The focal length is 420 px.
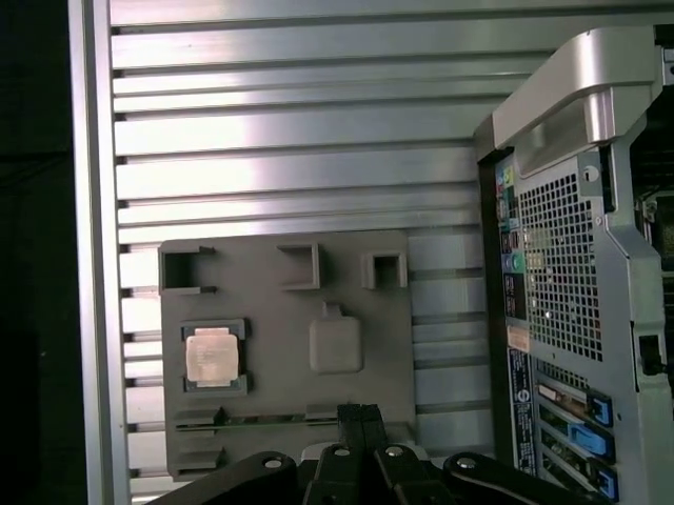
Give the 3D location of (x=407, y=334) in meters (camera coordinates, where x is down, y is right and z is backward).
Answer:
(0.068, 0.063, -0.368)

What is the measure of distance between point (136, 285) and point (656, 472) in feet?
1.258

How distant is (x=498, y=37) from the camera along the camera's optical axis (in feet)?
1.263

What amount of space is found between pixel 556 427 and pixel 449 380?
9.0 centimetres

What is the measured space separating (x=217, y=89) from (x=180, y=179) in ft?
0.290

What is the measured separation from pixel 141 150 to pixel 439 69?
28.2 cm

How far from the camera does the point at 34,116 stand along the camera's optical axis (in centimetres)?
121.0

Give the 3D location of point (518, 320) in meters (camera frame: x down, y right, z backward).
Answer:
(0.051, 0.147, -0.334)

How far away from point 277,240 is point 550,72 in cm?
23.6

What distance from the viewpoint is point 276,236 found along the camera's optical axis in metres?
0.369

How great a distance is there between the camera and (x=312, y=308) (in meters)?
0.366

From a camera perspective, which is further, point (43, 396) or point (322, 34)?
point (43, 396)

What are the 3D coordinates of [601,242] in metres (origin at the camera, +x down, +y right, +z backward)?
(-0.008, 0.146, -0.226)

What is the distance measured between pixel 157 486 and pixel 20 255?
1141 millimetres

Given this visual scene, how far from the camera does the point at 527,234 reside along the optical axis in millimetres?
313

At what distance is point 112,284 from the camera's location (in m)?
0.371

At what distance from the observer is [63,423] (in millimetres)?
1177

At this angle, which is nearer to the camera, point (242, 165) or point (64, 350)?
point (242, 165)

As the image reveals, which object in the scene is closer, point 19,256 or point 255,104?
point 255,104

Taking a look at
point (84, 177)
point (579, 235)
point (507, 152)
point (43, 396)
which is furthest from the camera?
point (43, 396)

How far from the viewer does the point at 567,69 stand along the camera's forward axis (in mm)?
224

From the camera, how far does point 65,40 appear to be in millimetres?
1220

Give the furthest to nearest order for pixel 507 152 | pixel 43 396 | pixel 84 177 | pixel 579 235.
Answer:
pixel 43 396 → pixel 84 177 → pixel 507 152 → pixel 579 235
